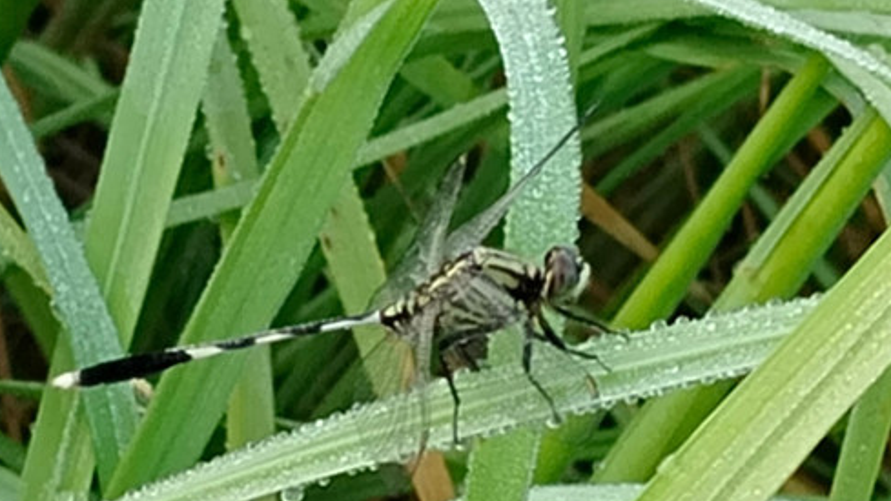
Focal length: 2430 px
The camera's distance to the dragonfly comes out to 21.2 cm.
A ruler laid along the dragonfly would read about 4.7 cm.
